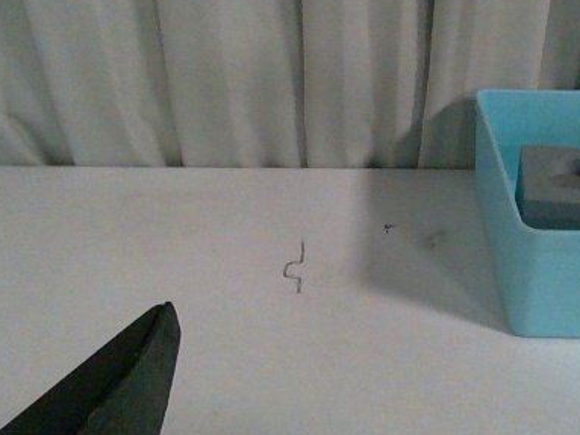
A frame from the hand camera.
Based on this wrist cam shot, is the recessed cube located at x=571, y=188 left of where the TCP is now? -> no
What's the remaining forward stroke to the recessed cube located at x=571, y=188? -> 32.7cm
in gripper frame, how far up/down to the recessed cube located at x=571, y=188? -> down by 16.9cm
